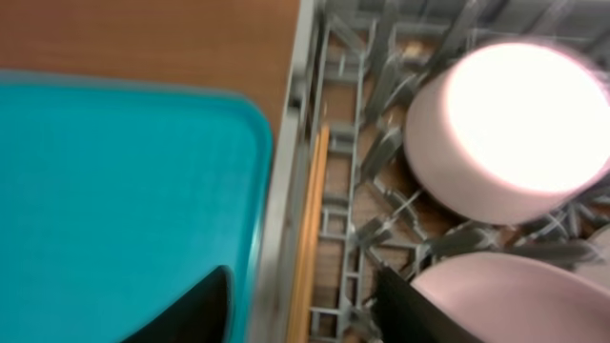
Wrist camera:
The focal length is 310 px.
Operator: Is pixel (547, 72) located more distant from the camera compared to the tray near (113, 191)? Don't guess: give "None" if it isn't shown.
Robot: no
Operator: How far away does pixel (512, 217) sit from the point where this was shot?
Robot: 0.190 meters
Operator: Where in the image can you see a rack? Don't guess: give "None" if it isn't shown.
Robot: (291, 143)
